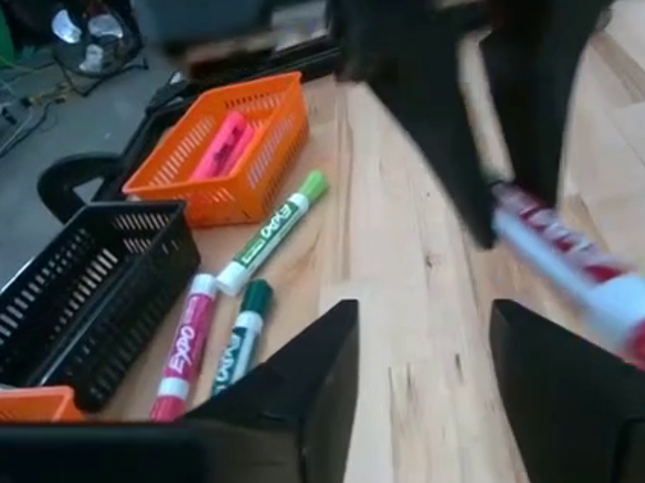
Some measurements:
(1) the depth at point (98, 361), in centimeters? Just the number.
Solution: 31.8
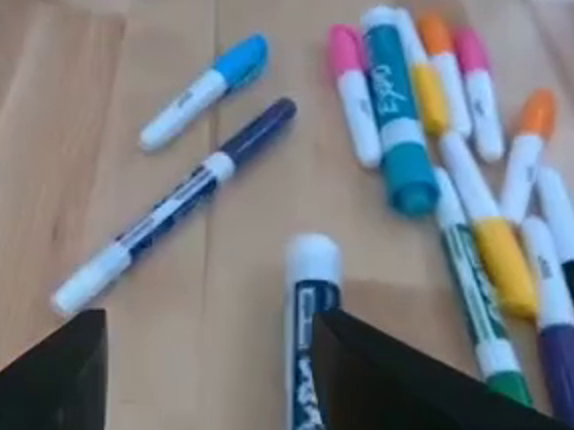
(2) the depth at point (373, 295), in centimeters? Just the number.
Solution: 23.6
